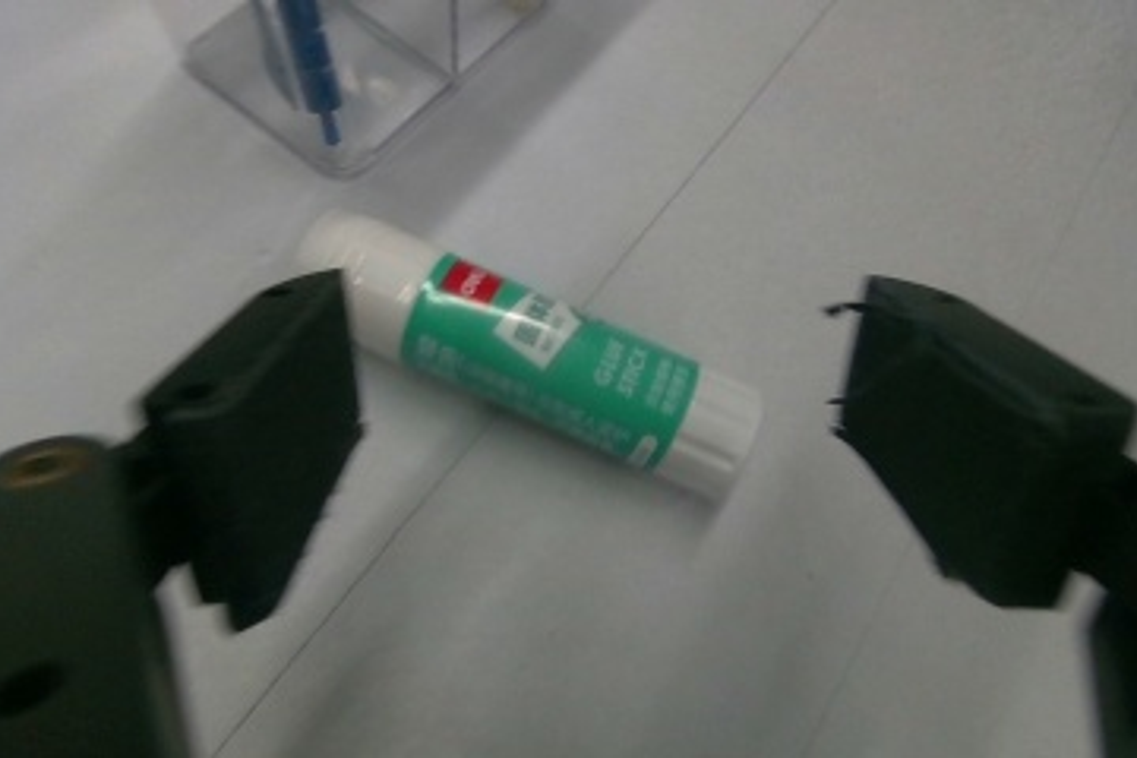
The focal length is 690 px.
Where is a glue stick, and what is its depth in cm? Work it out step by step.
Location: (450, 320)
Edge pixels: (300, 254), (746, 450)
Size in pixels = √((746 - 300)² + (450 - 254)²) = 487 px
Real size ≈ 9.7 cm
Distance = focal length × real size / size in pixels = 690 × 9.7 / 487 = 13.7 cm
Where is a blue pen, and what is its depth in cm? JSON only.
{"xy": [307, 55], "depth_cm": 14.4}
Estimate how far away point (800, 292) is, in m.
0.174
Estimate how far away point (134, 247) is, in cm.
15.7
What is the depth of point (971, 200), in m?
0.191
